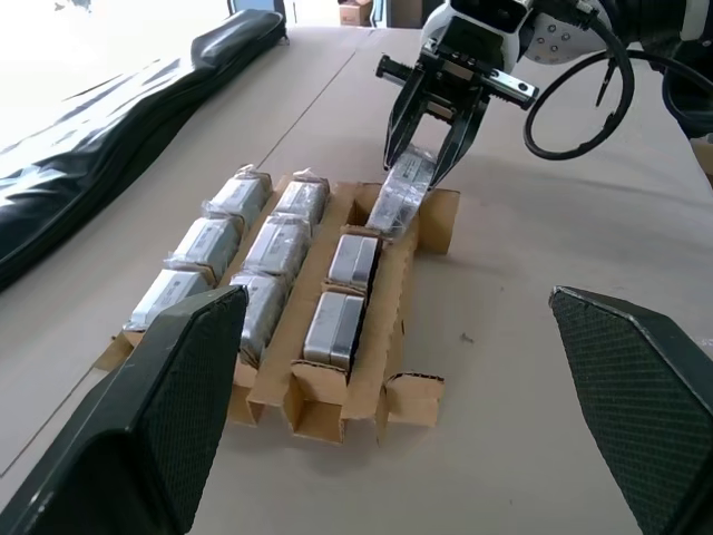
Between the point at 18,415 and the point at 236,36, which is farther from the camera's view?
the point at 236,36

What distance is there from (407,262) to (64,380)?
0.21 m

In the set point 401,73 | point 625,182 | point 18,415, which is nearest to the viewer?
point 18,415

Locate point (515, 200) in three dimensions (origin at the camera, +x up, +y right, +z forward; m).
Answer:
(0.056, 0.127, 0.352)

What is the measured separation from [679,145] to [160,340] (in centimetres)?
48.7

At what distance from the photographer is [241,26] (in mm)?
579

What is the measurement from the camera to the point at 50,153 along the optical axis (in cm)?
36.0

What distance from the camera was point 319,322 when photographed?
0.685ft

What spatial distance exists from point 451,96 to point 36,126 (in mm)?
381

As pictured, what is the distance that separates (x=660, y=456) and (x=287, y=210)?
236 millimetres

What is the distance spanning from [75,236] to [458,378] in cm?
30.5

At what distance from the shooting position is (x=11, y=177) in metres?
0.34

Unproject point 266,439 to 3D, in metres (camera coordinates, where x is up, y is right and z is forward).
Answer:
(-0.084, -0.045, 0.215)

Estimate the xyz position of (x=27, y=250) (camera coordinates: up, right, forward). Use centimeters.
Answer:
(1.4, -23.3, 30.5)

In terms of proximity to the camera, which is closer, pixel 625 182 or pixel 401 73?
pixel 401 73

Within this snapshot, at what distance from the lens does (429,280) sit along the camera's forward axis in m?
0.29

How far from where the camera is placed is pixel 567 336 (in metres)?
0.10

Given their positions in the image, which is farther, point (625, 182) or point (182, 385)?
point (625, 182)

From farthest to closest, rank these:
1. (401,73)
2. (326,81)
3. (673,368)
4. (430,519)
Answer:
(326,81) → (401,73) → (430,519) → (673,368)

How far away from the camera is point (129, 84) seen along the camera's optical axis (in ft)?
1.50

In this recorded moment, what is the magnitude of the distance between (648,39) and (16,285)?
0.47 metres

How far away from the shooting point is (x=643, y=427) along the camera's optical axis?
0.229 ft

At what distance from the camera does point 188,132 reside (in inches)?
18.05
